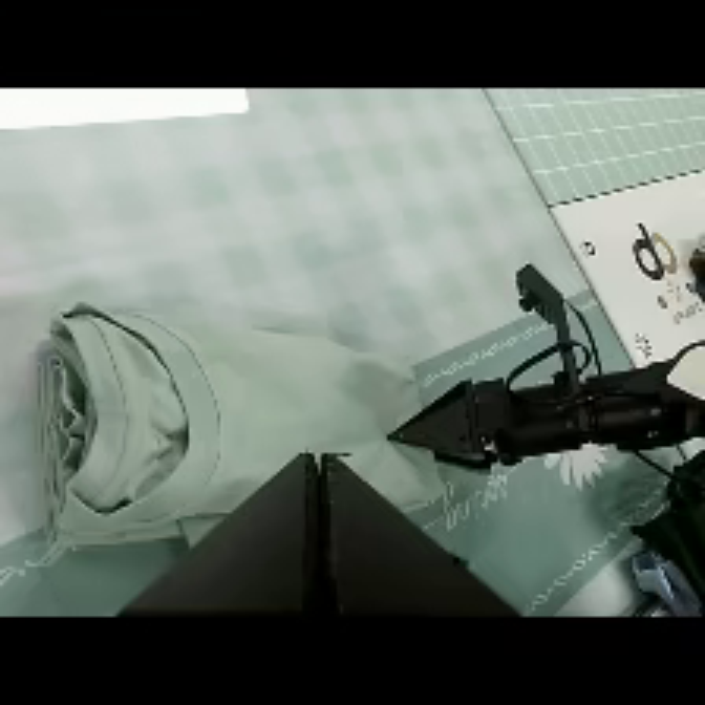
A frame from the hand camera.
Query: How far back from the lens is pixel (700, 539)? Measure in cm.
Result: Its depth is about 75.0 centimeters.
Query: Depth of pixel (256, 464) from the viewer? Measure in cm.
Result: Pixel (256, 464) sits about 57.6 centimeters away.
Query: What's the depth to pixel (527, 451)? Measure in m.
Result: It's about 0.586 meters away.
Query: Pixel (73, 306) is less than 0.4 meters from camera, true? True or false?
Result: false
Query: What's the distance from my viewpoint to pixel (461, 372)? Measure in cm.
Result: Approximately 74.8 centimeters.
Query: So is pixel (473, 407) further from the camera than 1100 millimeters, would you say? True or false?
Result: false
